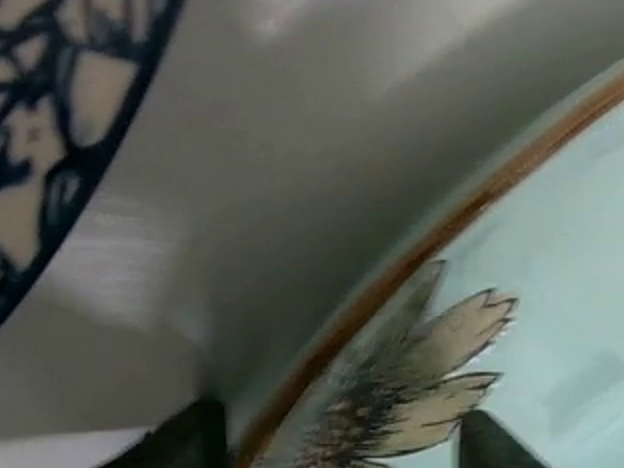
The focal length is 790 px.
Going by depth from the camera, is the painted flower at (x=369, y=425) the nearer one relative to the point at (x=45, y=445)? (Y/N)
N
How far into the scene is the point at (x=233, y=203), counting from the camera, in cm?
Around 11.2 cm
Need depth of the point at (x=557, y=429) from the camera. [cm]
Around 21.1 cm
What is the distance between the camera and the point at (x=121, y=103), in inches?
Around 2.5 in
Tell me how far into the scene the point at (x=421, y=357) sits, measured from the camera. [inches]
Around 5.8 in
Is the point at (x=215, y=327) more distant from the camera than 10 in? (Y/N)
N
